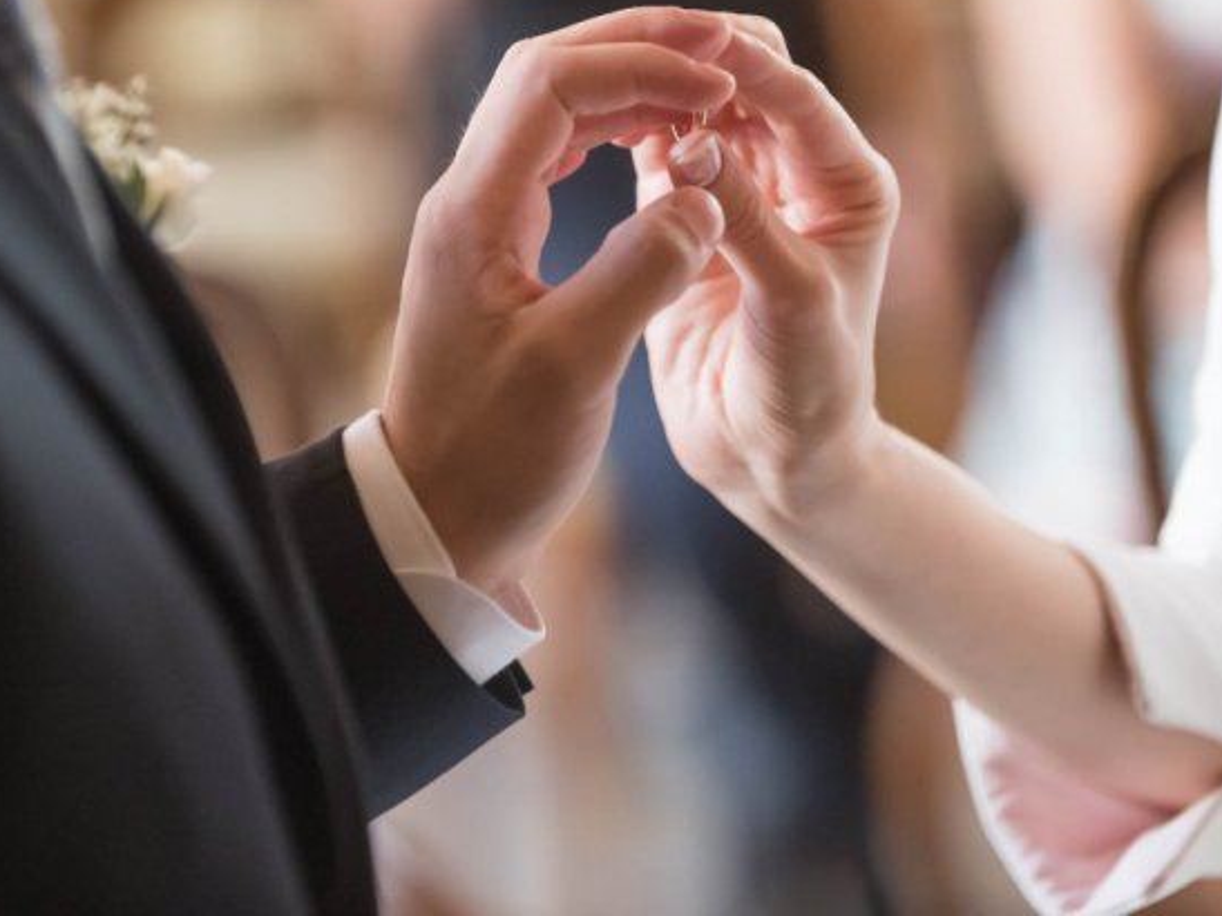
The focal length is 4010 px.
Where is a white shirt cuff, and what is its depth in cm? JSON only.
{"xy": [430, 564], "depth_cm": 129.0}
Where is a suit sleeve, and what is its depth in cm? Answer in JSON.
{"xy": [387, 640], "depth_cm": 128.3}
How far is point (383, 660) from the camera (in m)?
1.282
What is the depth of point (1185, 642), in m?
1.441
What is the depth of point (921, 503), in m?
1.424
